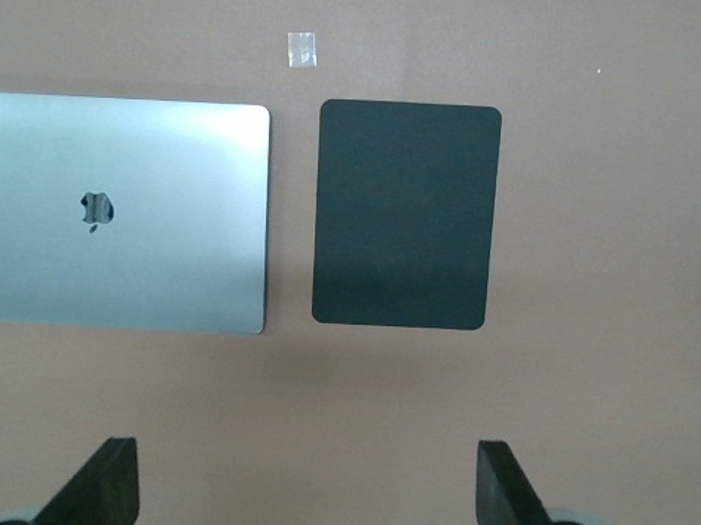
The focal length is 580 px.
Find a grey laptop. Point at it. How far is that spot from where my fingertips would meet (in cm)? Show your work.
Where the fingertips would meet: at (308, 453), depth ≈ 16.4 cm
Grey laptop: at (91, 211), depth ≈ 52.3 cm
Ahead = object depth - fingertip depth = 52.3 - 16.4 = 35.9 cm
Right of the fingertips ≈ -22.1 cm
Down from the fingertips ≈ -8.5 cm
Distance = √(ahead² + right² + down²) = √(35.9² + (-22.1)² + (-8.5)²) = 43.0 cm
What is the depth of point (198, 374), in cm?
55.6
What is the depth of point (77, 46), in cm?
51.0
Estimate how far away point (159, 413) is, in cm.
56.2
